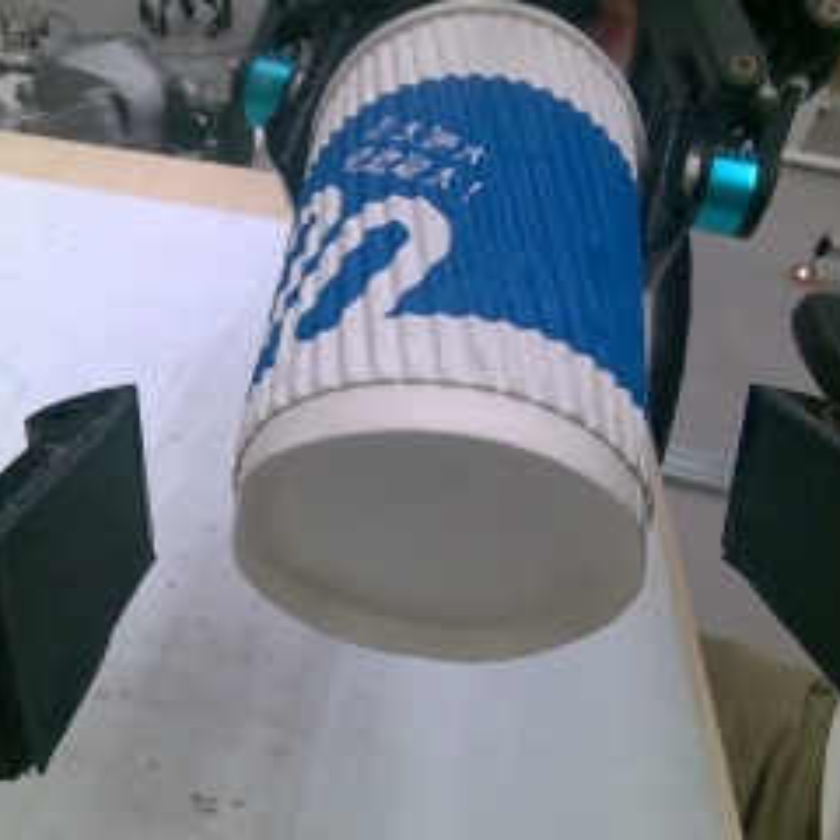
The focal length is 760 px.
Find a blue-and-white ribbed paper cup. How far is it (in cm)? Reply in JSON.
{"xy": [446, 460], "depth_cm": 9.1}
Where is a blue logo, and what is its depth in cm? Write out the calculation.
Position in the image: (491, 166)
Edge pixels: (296, 226), (639, 245)
Size in the image = √((639 - 296)² + (245 - 226)²) = 344 px
True size ≈ 5.4 cm
Distance = focal length × true size / size in the image = 760 × 5.4 / 344 = 11.9 cm
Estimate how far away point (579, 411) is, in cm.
9.3
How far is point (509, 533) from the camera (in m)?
0.10
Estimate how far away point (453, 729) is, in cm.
26.0
